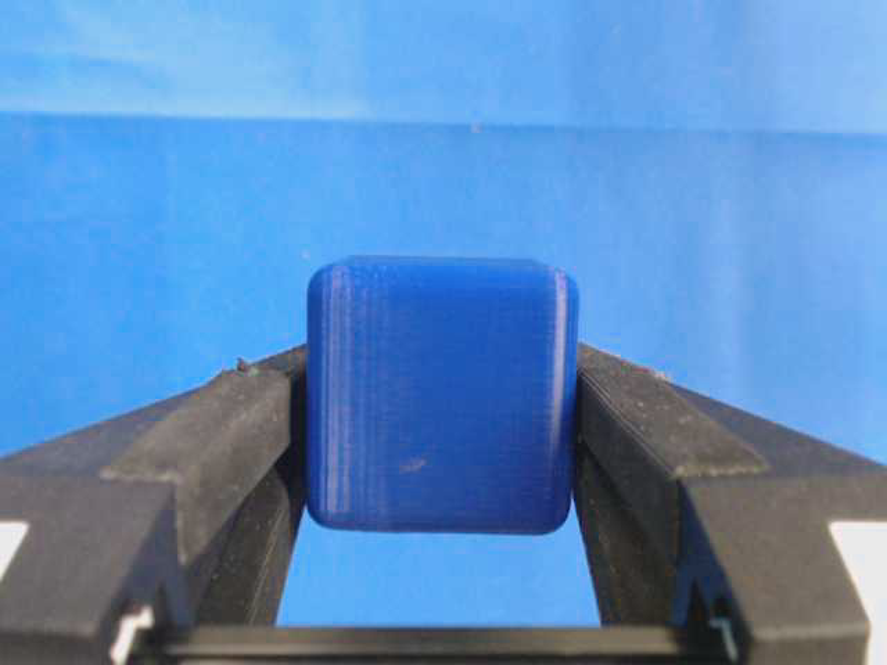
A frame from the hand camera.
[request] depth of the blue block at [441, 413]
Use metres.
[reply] 0.128 m
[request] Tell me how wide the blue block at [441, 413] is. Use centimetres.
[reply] 4.0 cm
